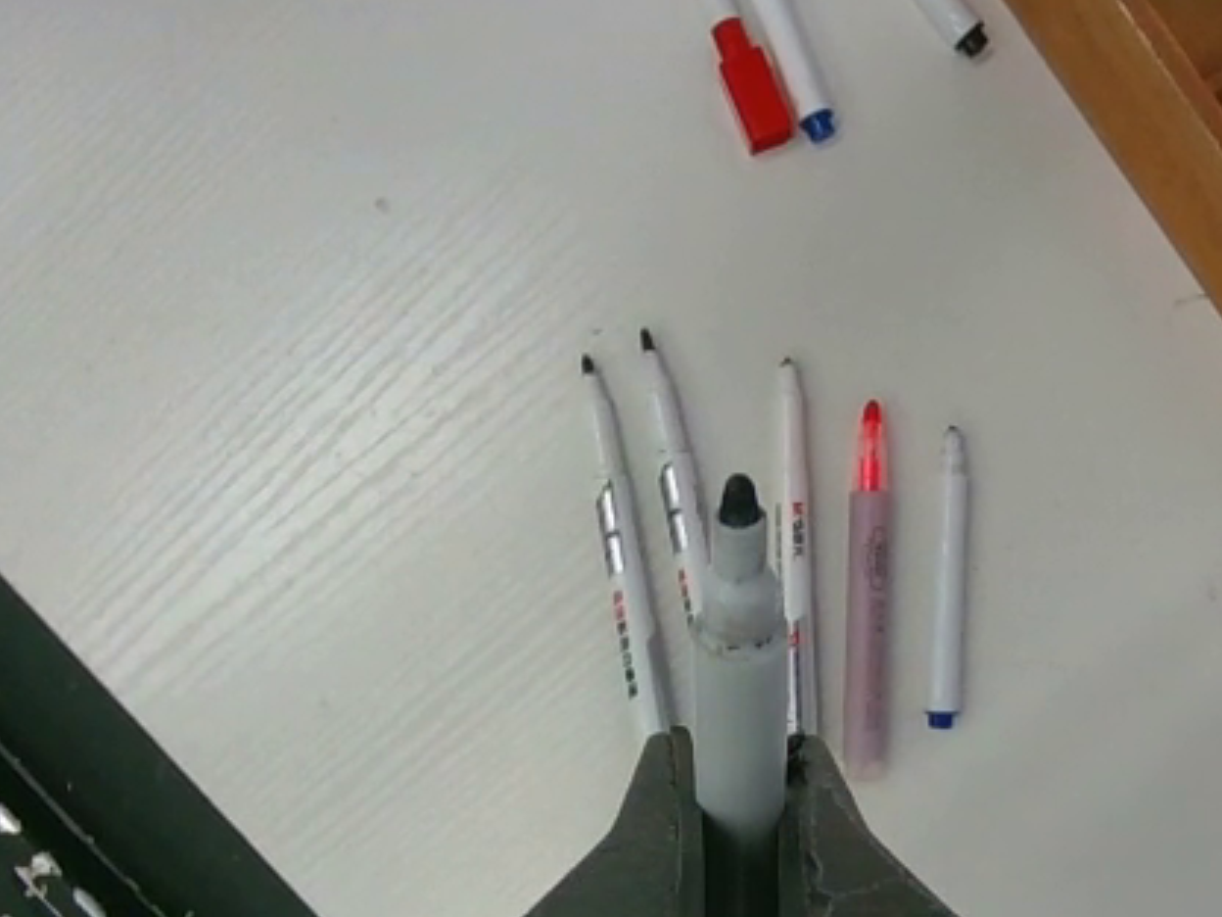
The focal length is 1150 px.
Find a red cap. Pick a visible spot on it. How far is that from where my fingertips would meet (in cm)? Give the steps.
Where the fingertips would meet: pixel (749, 753), depth ~ 14.9 cm
Red cap: pixel (768, 121), depth ~ 31.0 cm
Ahead = object depth - fingertip depth = 31.0 - 14.9 = 16.1 cm
Right of the fingertips ~ 0.3 cm
Down from the fingertips ~ -15.3 cm
Straight-line distance = sqrt(ahead**2 + right**2 + down**2) = sqrt(16.1**2 + 0.3**2 + (-15.3)**2) = 22.2 cm
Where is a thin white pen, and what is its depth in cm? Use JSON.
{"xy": [635, 636], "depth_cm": 31.7}
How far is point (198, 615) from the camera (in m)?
0.323
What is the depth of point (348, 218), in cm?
31.8
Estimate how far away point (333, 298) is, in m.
0.319
